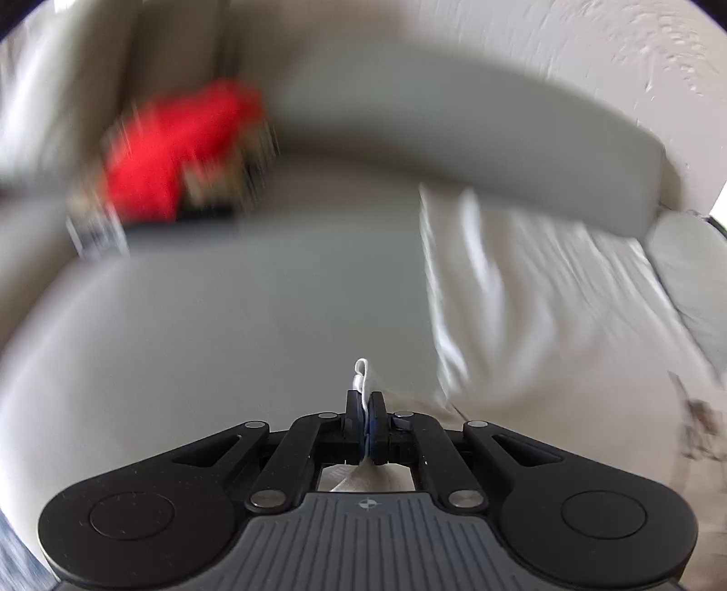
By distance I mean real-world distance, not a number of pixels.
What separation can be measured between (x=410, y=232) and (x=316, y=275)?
134mm

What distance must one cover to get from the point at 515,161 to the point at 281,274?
1.493 ft

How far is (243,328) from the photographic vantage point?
242mm

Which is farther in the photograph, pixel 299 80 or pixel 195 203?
pixel 299 80

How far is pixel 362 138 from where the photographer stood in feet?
1.71

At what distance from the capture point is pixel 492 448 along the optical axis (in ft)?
0.26

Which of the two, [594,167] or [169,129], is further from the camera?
[594,167]

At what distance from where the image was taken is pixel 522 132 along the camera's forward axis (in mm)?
479

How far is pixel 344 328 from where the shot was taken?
0.26m

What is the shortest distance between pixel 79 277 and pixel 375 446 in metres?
0.36

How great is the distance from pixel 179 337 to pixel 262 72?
0.56 metres

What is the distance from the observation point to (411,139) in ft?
1.68

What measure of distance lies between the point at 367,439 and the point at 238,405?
121 millimetres

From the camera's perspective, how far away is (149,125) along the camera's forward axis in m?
0.33

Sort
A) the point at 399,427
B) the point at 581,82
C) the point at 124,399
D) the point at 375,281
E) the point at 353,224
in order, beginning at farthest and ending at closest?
the point at 581,82
the point at 353,224
the point at 375,281
the point at 124,399
the point at 399,427

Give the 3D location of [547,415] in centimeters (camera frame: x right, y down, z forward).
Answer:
(12.4, 6.6, 20.4)

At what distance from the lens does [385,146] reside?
1.710 feet

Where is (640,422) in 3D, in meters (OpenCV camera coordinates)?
(0.228, 0.086, 0.205)

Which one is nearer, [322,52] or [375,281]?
[375,281]

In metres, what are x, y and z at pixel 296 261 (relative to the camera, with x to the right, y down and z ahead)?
(-0.068, -0.054, 0.308)

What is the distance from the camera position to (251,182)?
0.43 m

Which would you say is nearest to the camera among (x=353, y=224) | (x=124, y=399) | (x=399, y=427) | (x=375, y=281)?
(x=399, y=427)

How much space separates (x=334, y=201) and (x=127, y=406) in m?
0.33
